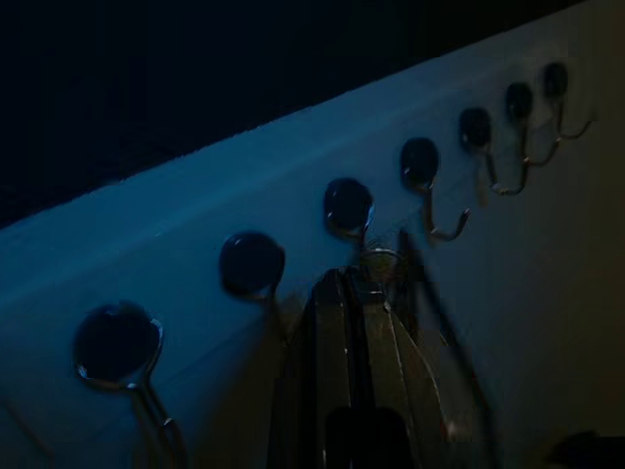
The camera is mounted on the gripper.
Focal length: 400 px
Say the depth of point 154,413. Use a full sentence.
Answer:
Relative to the camera, point 154,413 sits at a depth of 11.0 cm.
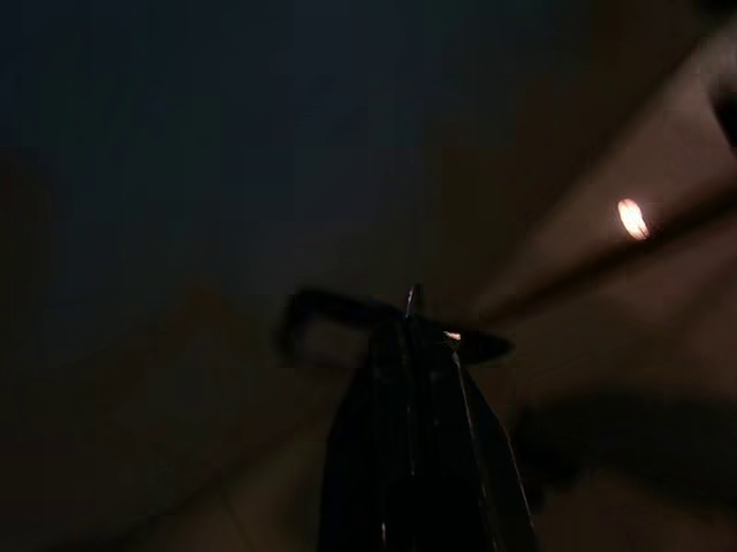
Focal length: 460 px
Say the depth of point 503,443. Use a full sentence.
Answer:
Relative to the camera, point 503,443 sits at a depth of 7.2 cm.
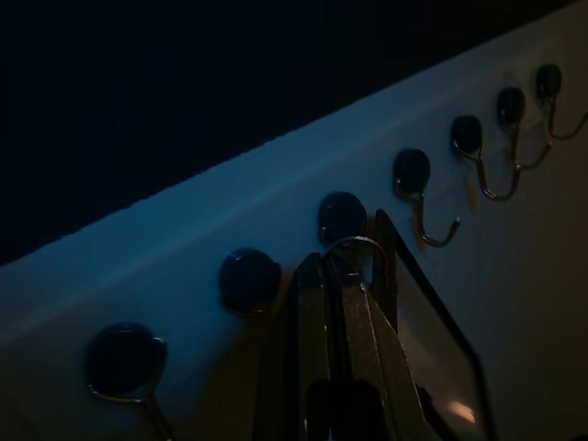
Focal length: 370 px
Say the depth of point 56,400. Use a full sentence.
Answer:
Relative to the camera, point 56,400 sits at a depth of 8.5 cm.
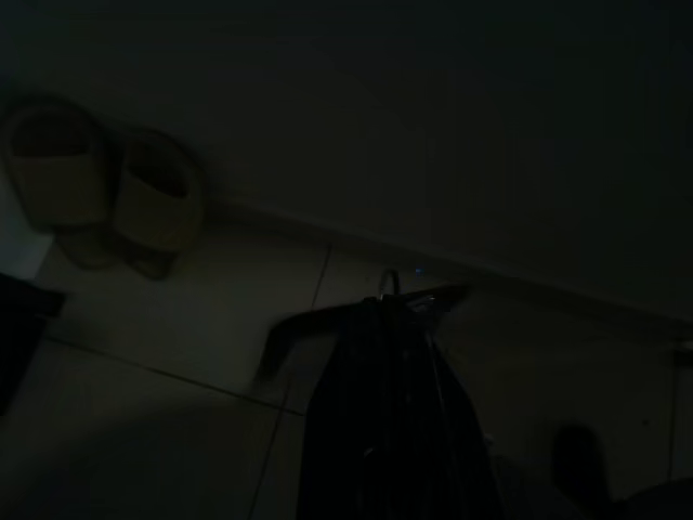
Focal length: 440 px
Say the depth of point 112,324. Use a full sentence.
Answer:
Relative to the camera, point 112,324 sits at a depth of 79.4 cm.
